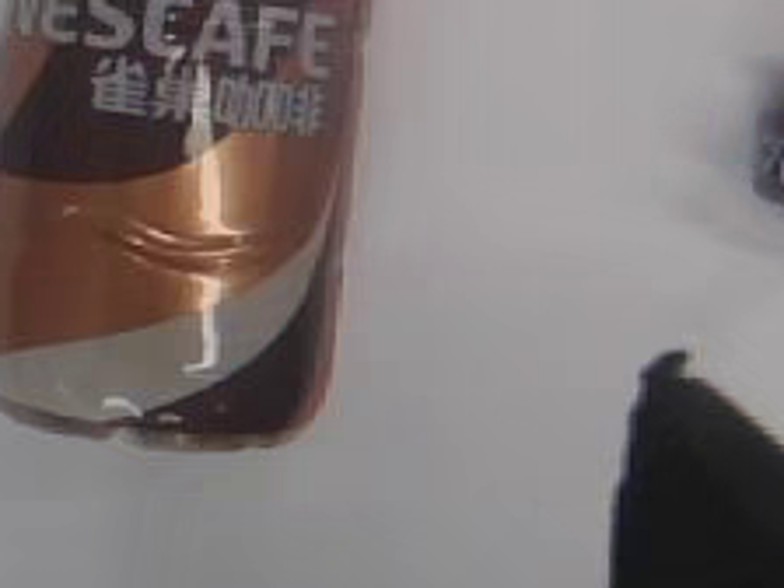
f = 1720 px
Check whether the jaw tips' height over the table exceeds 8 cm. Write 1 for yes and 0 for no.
1
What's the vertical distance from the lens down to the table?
30.1 cm
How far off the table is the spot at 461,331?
0.0 cm
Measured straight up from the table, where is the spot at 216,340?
5.8 cm
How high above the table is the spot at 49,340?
5.3 cm
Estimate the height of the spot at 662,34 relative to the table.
0.0 cm
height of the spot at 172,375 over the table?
5.8 cm
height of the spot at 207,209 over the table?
5.8 cm
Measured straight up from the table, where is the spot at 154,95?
5.7 cm
